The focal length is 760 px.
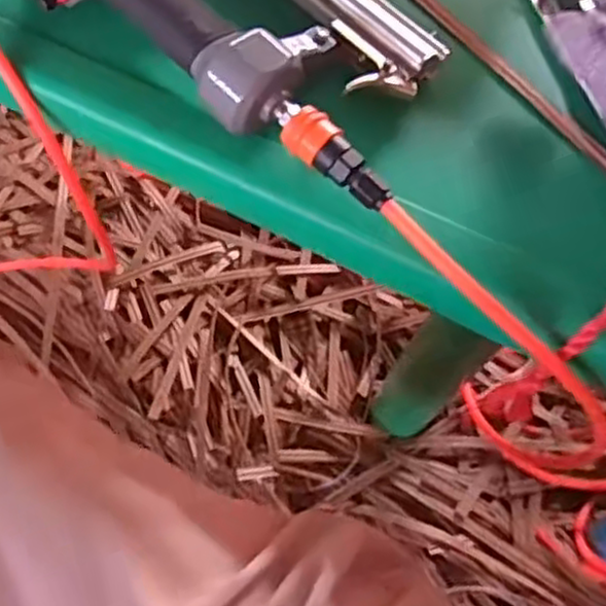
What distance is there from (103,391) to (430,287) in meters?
0.505

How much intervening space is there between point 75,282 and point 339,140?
0.537 meters

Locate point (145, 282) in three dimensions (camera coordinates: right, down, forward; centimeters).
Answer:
(-18.6, -2.6, 87.8)

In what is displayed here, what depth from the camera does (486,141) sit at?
0.473 m

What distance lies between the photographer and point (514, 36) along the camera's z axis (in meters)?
0.499

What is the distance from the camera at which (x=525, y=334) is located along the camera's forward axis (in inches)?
15.97

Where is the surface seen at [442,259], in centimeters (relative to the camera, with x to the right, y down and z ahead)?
(7.0, -2.4, 39.8)

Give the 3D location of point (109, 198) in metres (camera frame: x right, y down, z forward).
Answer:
(-0.238, -0.129, 0.903)

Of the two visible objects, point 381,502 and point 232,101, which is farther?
point 381,502

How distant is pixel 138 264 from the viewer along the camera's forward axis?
88.3cm

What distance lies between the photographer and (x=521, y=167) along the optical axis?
466mm

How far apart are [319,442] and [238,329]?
0.152m

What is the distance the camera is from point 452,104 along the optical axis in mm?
480

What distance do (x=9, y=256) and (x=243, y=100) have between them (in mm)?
567

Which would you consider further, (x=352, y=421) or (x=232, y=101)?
(x=352, y=421)

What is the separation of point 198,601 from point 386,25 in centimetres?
33.4

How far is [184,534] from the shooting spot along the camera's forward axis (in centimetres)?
40.6

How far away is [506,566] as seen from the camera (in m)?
0.809

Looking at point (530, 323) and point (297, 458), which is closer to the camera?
point (530, 323)

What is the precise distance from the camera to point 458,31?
19.25 inches

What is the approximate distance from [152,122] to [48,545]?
0.779 ft
